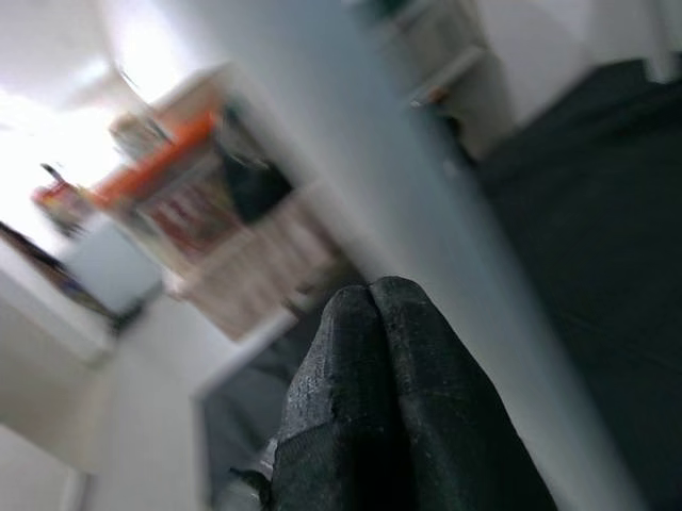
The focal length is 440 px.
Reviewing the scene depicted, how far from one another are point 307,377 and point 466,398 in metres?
0.024

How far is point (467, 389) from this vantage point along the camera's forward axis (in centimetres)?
6.2

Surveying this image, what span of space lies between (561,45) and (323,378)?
3.296ft

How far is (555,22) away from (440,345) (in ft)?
3.238

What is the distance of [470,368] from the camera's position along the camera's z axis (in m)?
0.066

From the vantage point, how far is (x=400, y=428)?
0.061 meters

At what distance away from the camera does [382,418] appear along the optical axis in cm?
6.1

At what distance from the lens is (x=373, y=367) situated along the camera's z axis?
68 mm

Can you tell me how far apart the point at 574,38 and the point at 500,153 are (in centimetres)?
27.0

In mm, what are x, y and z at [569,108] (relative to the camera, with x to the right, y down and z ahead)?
(423, -278, 817)

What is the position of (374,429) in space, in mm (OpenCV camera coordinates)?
(4, 24, 60)

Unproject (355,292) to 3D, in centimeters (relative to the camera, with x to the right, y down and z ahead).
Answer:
(0.2, 0.8, 8.8)

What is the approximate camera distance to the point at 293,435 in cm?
6.3

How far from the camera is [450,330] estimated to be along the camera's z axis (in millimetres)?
74

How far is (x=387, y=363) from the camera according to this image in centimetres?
7.0

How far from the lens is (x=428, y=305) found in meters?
0.080

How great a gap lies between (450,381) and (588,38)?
0.982 meters
